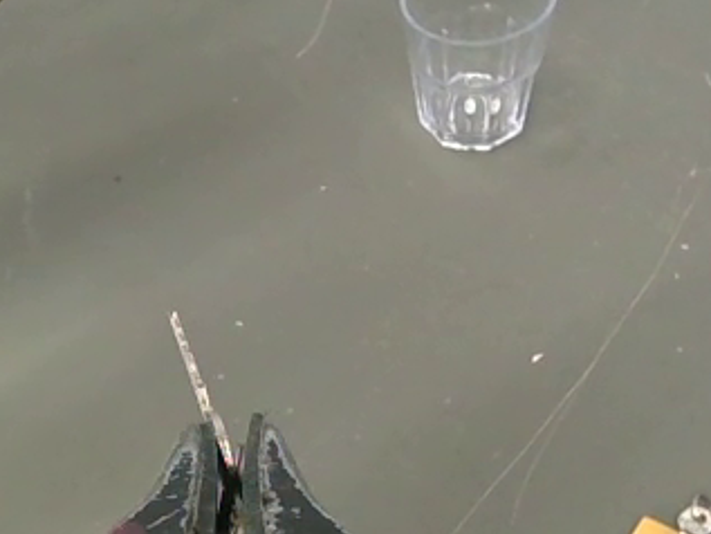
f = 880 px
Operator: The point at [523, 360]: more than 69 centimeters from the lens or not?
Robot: no
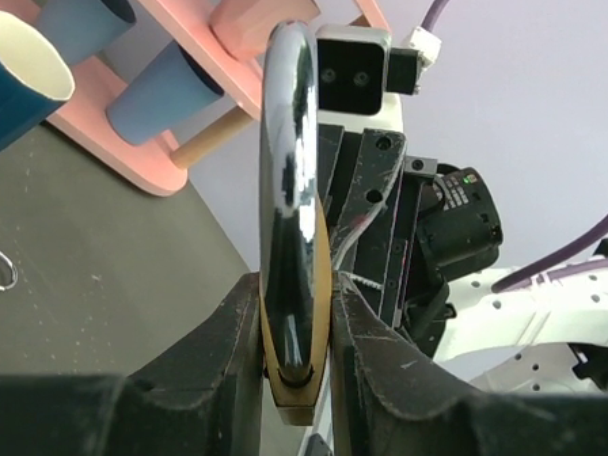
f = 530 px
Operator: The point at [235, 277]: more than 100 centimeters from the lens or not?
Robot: no
